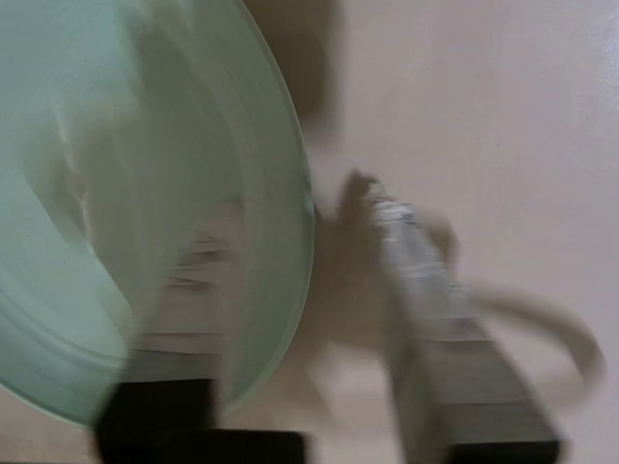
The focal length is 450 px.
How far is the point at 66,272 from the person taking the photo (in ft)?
0.655

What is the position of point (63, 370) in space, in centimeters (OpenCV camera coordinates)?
(-11.2, 6.3, 19.7)

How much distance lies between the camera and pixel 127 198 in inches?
7.29

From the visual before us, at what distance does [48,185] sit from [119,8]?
0.276ft

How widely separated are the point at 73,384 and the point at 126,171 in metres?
0.100

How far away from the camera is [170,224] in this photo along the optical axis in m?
0.186

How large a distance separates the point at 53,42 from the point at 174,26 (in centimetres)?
5.5

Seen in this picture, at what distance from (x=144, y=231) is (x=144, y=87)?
0.059 meters

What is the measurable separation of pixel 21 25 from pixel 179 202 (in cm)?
9.2

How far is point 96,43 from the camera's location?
0.549 ft

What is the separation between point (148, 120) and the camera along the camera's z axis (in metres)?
0.176

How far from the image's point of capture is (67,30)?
167mm

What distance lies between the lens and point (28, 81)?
177 millimetres

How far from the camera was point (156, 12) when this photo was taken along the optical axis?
0.510 feet

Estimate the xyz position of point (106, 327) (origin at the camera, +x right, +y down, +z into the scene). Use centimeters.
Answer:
(-9.4, 4.4, 20.2)

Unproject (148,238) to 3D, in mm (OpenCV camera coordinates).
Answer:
(-69, 3, 189)

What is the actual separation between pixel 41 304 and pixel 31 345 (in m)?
0.019

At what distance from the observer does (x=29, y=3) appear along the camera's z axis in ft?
0.542
